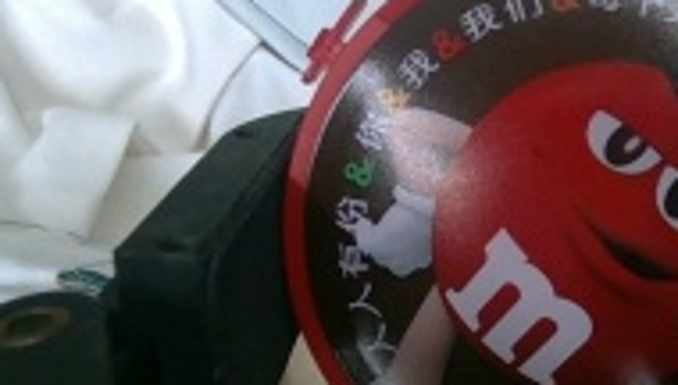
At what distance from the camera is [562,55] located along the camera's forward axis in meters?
0.07

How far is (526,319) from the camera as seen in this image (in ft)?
0.26

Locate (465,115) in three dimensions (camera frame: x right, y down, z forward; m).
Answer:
(0.012, -0.007, 0.075)

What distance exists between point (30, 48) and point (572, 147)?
26.0 centimetres

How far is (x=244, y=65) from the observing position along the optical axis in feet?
0.97

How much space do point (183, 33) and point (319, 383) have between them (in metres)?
0.14

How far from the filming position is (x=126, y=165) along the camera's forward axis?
284mm

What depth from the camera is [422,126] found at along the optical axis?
0.08 m

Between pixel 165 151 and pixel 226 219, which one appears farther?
pixel 165 151

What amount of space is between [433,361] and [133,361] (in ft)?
0.09

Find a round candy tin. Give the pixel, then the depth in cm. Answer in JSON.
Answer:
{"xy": [583, 226], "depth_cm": 7.5}

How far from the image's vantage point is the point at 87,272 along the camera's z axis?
223 millimetres

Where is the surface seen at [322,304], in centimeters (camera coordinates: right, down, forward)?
(-0.1, 1.1, 8.3)

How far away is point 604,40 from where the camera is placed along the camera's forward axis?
0.07 meters

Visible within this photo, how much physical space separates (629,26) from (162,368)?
52 mm

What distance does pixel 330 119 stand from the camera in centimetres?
7.8

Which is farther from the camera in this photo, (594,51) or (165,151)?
(165,151)
